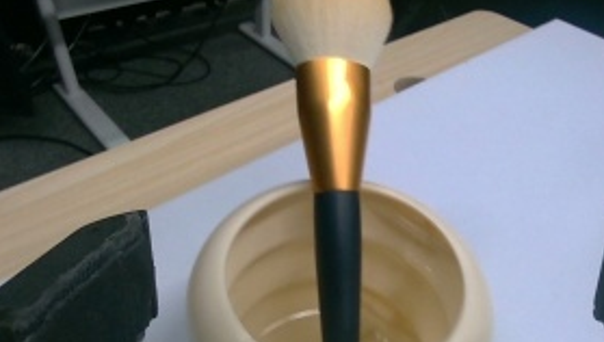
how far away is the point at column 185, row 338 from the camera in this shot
about 24.3 centimeters
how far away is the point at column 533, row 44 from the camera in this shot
about 52.7 centimeters
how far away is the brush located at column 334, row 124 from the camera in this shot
about 16.6 centimeters
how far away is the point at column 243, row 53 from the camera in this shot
about 197.0 centimeters
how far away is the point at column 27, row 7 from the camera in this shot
about 163.2 centimeters
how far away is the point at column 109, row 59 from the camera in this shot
about 187.3 centimeters
